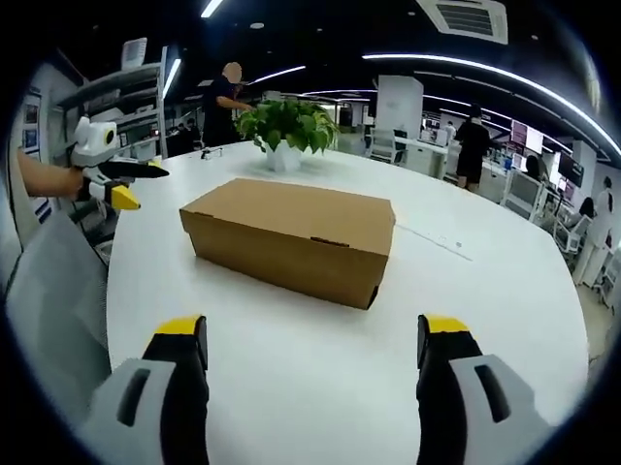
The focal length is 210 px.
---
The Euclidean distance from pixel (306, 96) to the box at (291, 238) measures 6.664 metres.
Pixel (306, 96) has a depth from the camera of 5.414 metres.
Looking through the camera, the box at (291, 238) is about 0.217 metres away.
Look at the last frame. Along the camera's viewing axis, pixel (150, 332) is 0.173 metres out.
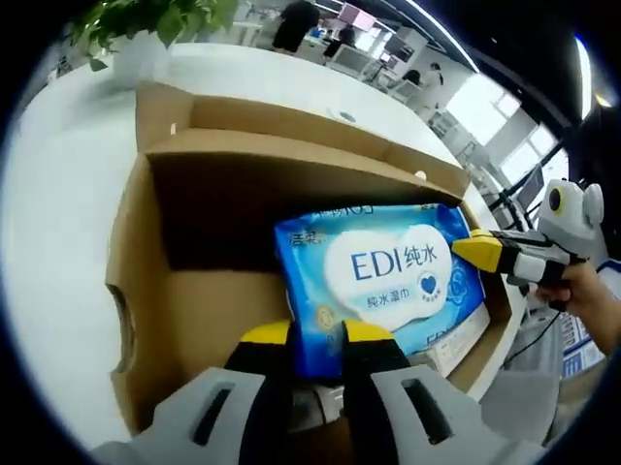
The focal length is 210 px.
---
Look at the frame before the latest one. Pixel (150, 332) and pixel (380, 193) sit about 0.627 metres from each other.
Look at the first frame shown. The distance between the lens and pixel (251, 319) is 0.219 metres.
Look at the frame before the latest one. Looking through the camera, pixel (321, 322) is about 0.220 metres away.
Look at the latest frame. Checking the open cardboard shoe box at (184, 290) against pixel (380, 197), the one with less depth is the open cardboard shoe box at (184, 290).
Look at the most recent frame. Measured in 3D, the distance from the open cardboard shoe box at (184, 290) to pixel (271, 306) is 0.065 metres.
